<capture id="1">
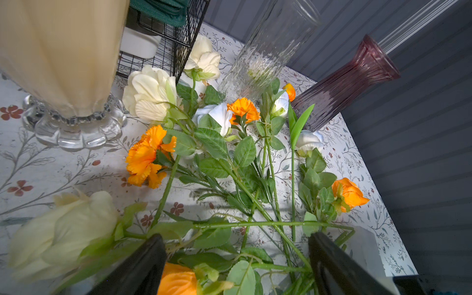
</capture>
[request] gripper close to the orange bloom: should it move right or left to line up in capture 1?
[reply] Left
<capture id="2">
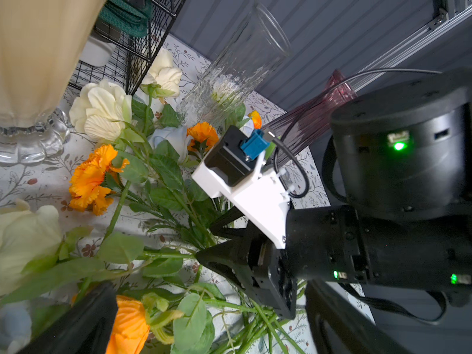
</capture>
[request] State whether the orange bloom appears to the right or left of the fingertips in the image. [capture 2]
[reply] Left
